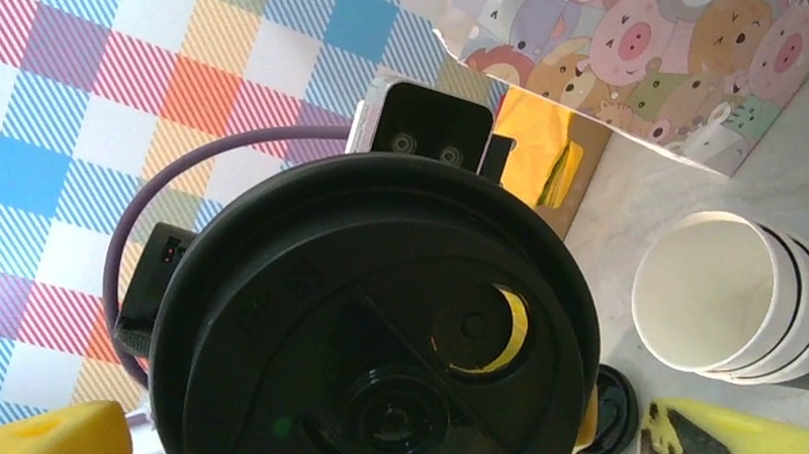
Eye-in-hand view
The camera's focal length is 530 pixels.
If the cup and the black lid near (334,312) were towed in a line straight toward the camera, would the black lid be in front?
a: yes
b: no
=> a
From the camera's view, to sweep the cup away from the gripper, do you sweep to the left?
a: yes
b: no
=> b
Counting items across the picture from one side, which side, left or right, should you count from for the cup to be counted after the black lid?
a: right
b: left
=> b
